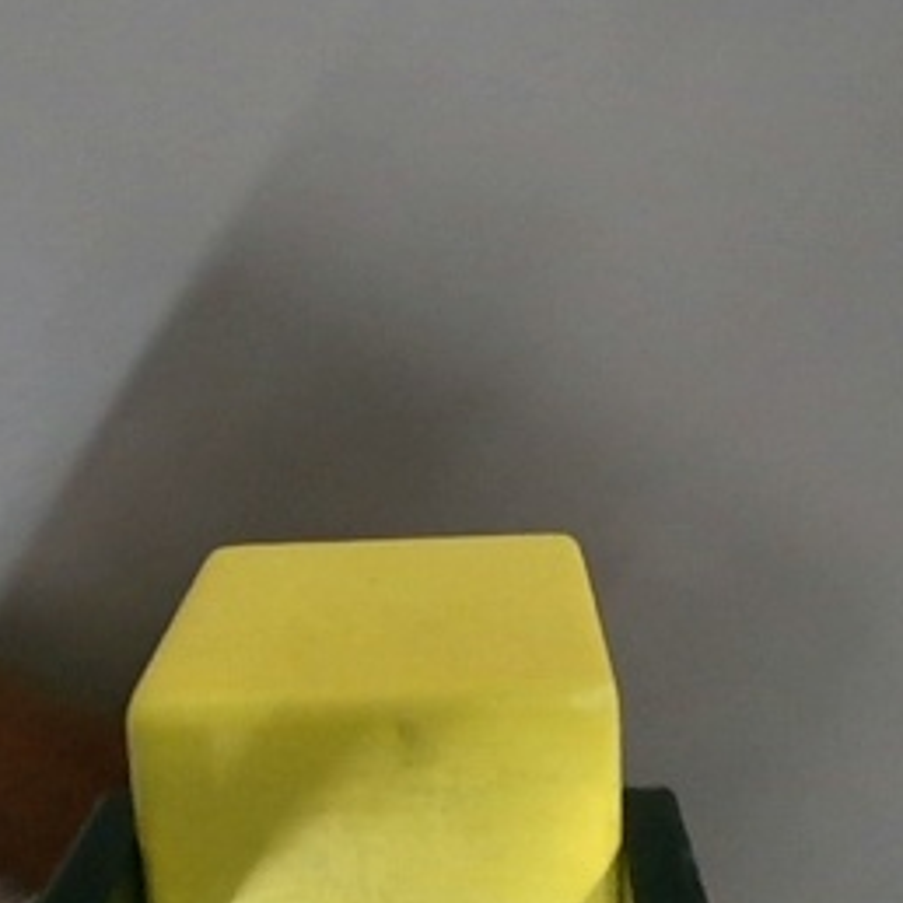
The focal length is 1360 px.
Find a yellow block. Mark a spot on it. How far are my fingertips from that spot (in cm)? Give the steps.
Where the fingertips would meet: pixel (388, 852), depth ≈ 16.4 cm
Yellow block: pixel (372, 722), depth ≈ 13.5 cm
Ahead = object depth - fingertip depth = 13.5 - 16.4 = -2.9 cm
Right of the fingertips ≈ 0.0 cm
Down from the fingertips ≈ -2.4 cm
Distance = √(ahead² + right² + down²) = √((-2.9)² + 0.0² + (-2.4)²) = 3.8 cm
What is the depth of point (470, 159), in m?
0.413
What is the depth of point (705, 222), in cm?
42.4
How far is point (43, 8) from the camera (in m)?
0.391
